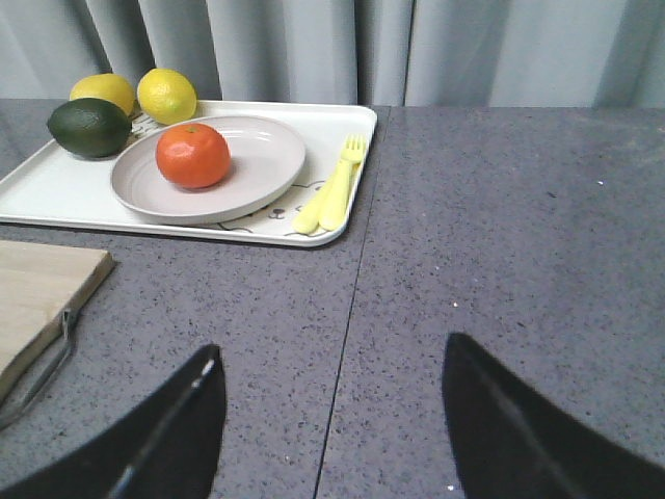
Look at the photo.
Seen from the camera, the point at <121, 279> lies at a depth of 0.433 m.
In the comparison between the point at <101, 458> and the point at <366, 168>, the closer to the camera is the point at <101, 458>.
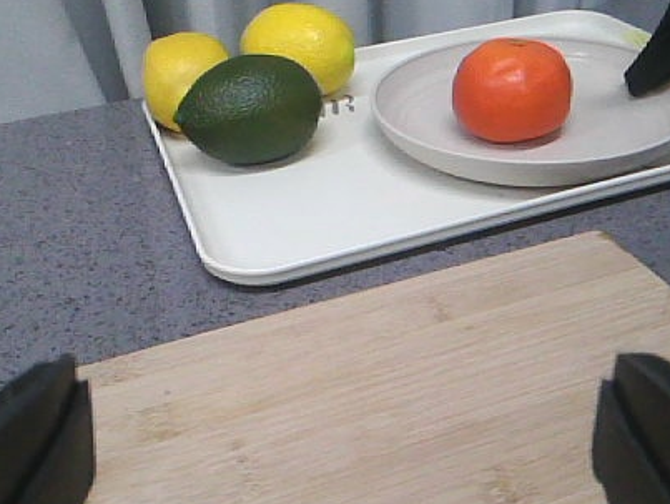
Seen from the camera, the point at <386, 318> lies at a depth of 0.347 m.
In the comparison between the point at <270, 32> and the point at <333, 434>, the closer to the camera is the point at <333, 434>.
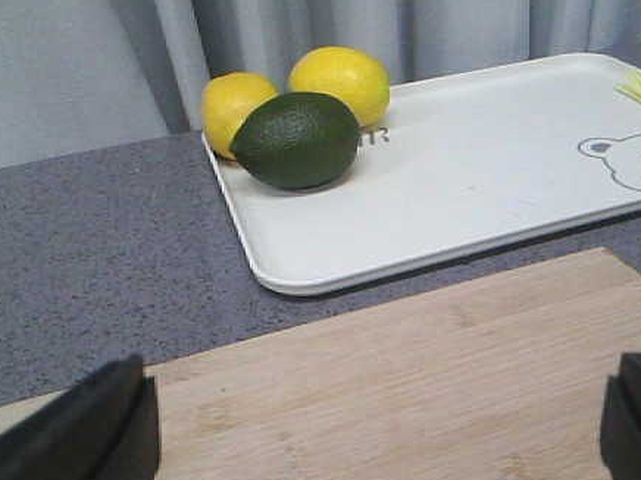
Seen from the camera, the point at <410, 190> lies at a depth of 0.487 m.
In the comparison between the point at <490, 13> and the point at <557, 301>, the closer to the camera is the point at <557, 301>.
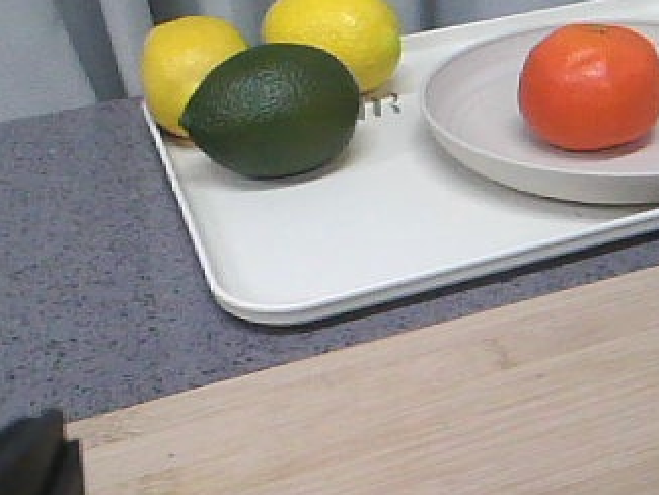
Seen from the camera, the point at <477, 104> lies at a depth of 0.561 m.
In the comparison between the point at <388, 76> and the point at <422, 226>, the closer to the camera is the point at <422, 226>.
